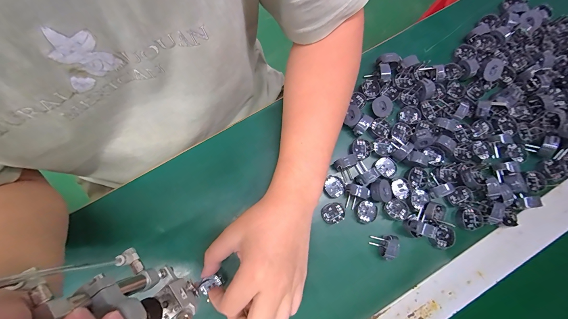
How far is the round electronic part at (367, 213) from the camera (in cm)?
32.1
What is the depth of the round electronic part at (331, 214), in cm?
32.1
